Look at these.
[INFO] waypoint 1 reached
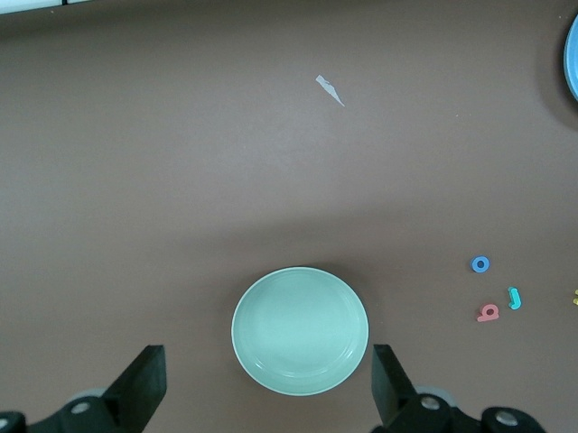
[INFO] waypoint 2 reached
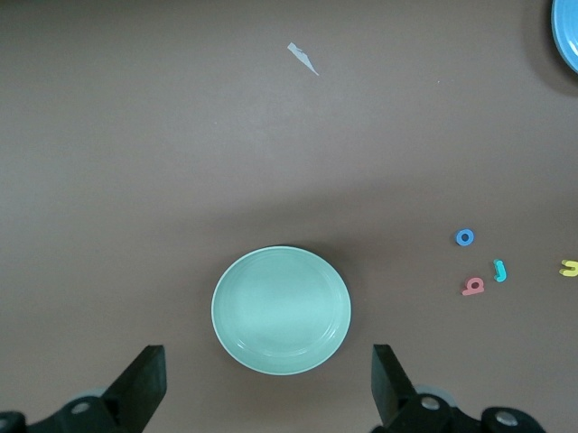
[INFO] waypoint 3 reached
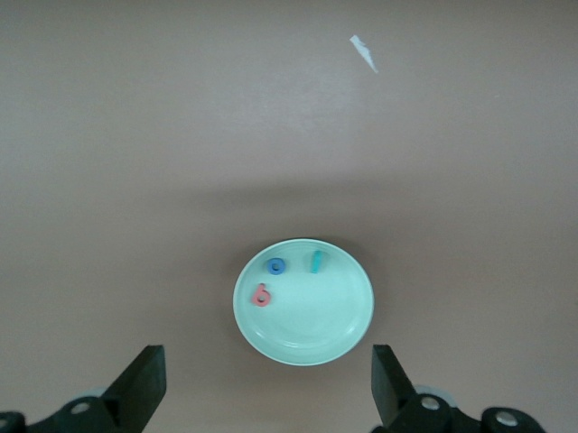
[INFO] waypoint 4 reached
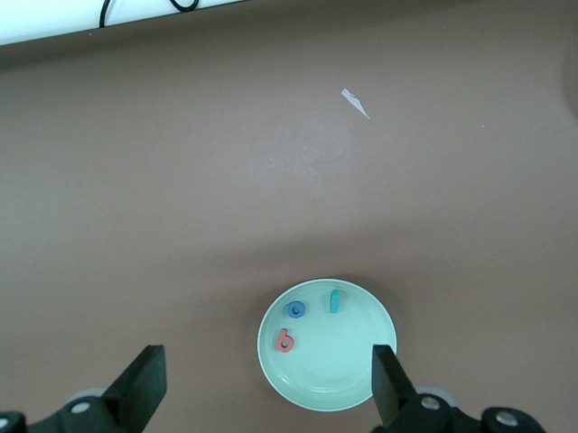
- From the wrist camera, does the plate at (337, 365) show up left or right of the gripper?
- Right
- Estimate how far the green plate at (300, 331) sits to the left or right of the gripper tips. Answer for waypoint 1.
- Right: 0.022 m
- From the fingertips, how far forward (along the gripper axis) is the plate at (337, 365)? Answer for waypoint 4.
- 0.339 m
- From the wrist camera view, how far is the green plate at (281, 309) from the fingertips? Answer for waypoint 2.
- 0.359 m
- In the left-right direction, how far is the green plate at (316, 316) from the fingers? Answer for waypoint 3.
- Right: 0.047 m
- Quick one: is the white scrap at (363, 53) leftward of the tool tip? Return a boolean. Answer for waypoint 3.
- False
